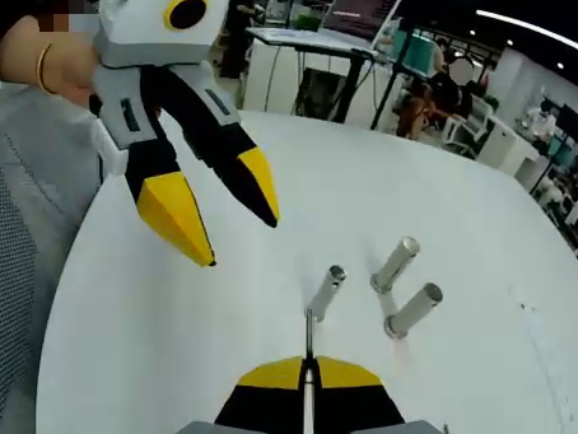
Pixel <78, 180> farther than pixel <183, 387> by? In centimetres, please. Digits only. -> 10.8
How far back from the lens is pixel <183, 228>? In centimetres, please. Digits only. -> 11.3
Report the depth value at pixel <378, 38>. In centimetres, please. Digits only. -> 48.7
Between pixel <196, 224> and pixel <78, 196>, which is at greater depth? -> pixel <78, 196>
